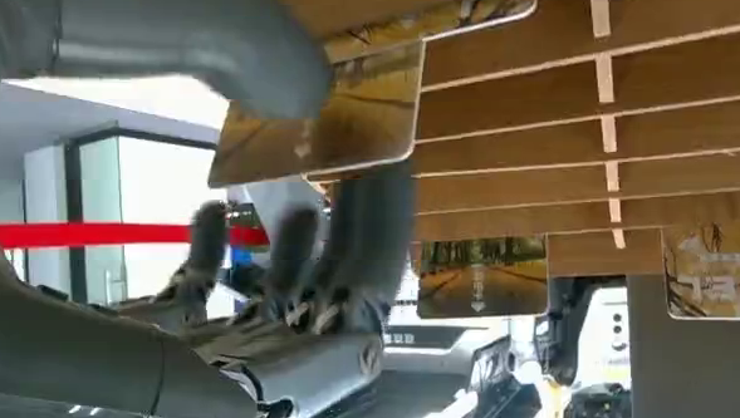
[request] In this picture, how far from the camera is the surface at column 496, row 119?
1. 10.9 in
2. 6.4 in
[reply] 2
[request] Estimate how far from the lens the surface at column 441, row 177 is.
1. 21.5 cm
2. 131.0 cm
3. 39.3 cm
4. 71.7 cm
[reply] 1
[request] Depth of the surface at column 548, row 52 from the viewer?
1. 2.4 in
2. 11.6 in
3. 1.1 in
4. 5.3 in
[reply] 4
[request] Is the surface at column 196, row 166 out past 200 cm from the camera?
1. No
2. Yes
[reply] 2
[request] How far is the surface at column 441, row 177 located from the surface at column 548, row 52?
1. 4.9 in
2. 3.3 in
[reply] 2
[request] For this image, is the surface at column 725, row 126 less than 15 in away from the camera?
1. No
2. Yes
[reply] 2
